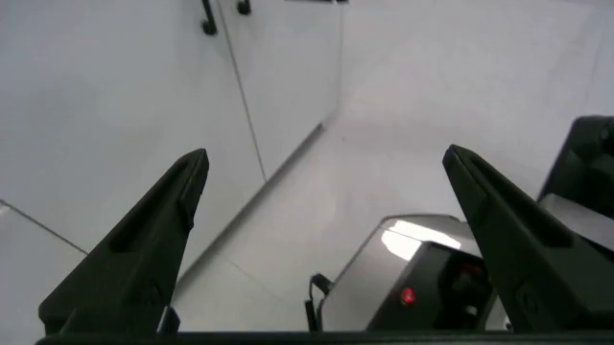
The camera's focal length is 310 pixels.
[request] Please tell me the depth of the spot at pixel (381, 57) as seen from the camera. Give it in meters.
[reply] 1.333 m.
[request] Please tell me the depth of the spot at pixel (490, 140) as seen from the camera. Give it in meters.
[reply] 1.054 m.
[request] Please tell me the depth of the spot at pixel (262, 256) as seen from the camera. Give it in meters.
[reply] 0.871 m.
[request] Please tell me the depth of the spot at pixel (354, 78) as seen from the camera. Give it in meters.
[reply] 1.267 m.
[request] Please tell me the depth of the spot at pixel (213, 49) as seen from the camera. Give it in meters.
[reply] 0.548 m.
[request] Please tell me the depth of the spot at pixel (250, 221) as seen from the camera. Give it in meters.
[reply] 0.930 m.
